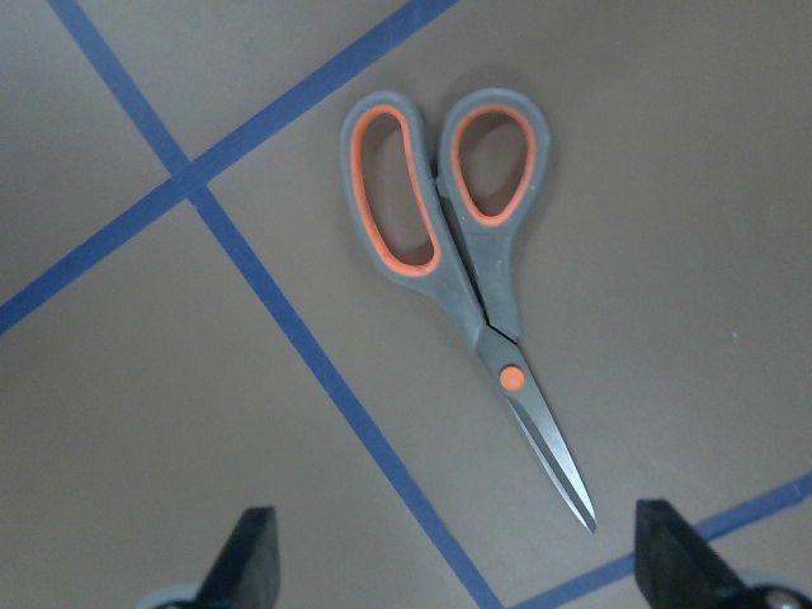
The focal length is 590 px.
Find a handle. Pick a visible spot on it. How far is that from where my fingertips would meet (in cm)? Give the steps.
Where the fingertips would meet: at (452, 518), depth ≈ 16.0 cm
Handle: at (440, 278), depth ≈ 22.7 cm
Forward = object depth - fingertip depth = 22.7 - 16.0 = 6.7 cm
Right of the fingertips ≈ 0.1 cm
Down from the fingertips ≈ -6.9 cm
Straight-line distance = √(forward² + right² + down²) = √(6.7² + 0.1² + (-6.9)²) = 9.6 cm
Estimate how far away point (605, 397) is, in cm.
24.2
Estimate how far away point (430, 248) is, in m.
0.234
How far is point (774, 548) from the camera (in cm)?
25.1
